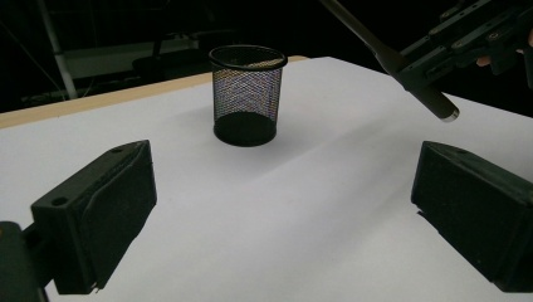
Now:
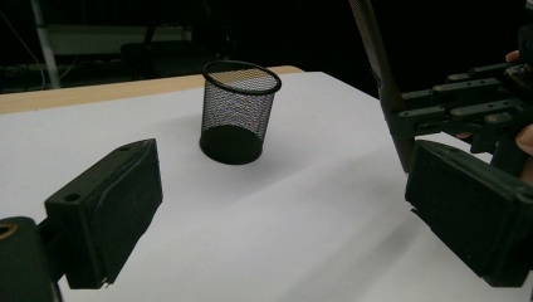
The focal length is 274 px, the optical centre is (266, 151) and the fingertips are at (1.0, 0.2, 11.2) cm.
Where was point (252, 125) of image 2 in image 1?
[263, 106]
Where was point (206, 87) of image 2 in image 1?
[214, 74]
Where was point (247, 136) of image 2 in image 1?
[259, 119]
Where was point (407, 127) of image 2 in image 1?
[418, 78]
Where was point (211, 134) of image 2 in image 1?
[224, 120]
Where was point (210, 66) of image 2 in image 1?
[215, 51]
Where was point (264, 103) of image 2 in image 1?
[273, 79]
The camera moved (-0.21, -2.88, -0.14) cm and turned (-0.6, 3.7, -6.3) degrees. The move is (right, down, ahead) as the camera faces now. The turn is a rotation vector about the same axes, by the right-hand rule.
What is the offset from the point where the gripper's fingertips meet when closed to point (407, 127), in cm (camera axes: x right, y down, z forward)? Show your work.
In image 1: (418, 78)
Lens distortion: small
Without the rotation = (418, 78) rotated by (0.6, -3.7, 6.3) degrees = (403, 93)
Disparity in y = 93 - 127 = -34 px
Pixels from centre = 93 - 151 = -58 px
Depth = (focal length * move down - pixels from centre * move ahead) / disparity = (274 * (-2.88) - (-58) * (-0.14)) / (-34) = (-789.12 - 8.12) / (-34) = -797.24 / (-34) = 23.4 cm
Right of the camera ≈ 12.2 cm
Down from the camera ≈ -2.0 cm
From the fingertips = (right, down, depth) - fingertips = (12.2, -2.0, 23.4) - (1.0, 0.2, 11.2) = (11.2, -2.2, 12.2) cm
If I closed now, would that point be between the fingertips? no
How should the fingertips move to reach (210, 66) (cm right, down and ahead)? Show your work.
In image 1: (215, 51)
Lens distortion: small
Without the rotation = (215, 51) rotated by (0.6, -3.7, 6.3) degrees = (208, 40)
Disparity in y = 40 - 66 = -26 px
Pixels from centre = 40 - 151 = -111 px
Depth = (focal length * move down - pixels from centre * move ahead) / disparity = (274 * (-2.88) - (-111) * (-0.14)) / (-26) = (-789.12 - 15.54) / (-26) = -804.66 / (-26) = 30.9 cm
Right of the camera = (x - centre x) * depth / focal length = (210 - 266) * 30.9 / 274 = -6.3 cm
Down from the camera = (y - centre y) * depth / focal length = (66 - 151) * 30.9 / 274 = -9.6 cm
From the fingertips = (right, down, depth) - fingertips = (-6.3, -9.6, 30.9) - (1.0, 0.2, 11.2) = (-7.3, -9.8, 19.7) cm
If I closed now, would that point be between the fingertips? no
